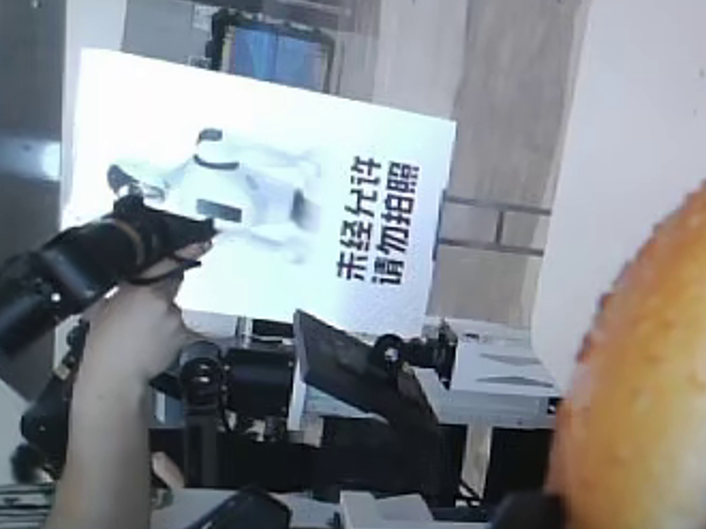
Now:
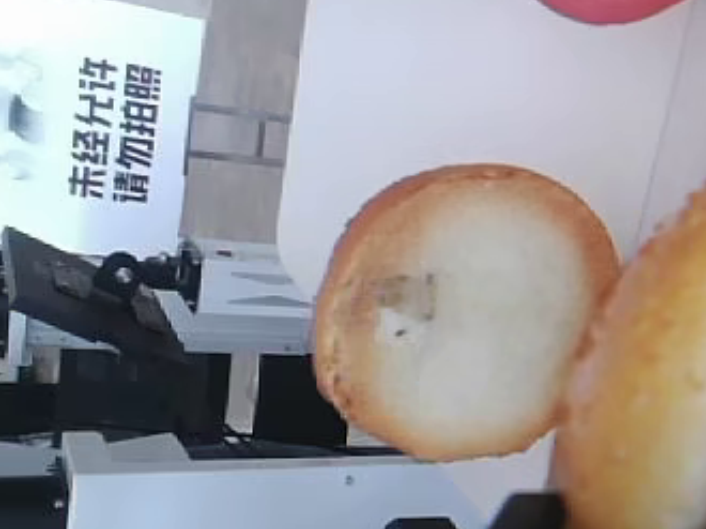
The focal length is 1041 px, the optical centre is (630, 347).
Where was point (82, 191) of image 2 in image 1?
[347, 274]
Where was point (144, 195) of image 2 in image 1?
[398, 278]
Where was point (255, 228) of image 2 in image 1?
[490, 309]
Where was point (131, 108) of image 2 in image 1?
[392, 200]
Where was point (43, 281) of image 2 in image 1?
[328, 358]
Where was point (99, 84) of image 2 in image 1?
[366, 180]
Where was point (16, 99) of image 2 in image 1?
[297, 193]
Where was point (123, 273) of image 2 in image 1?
[391, 352]
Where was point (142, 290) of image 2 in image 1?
[405, 367]
